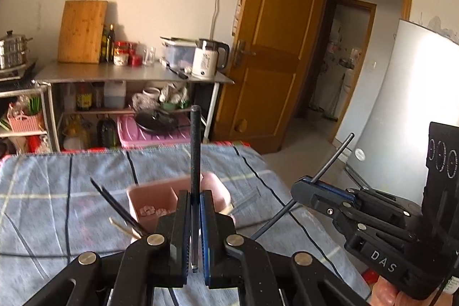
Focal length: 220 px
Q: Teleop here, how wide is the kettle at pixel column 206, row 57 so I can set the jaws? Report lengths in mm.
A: about 212 millimeters
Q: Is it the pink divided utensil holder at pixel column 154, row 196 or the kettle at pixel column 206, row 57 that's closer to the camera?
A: the pink divided utensil holder
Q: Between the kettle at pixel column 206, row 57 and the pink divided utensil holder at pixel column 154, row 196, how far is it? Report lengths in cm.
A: about 108 centimeters
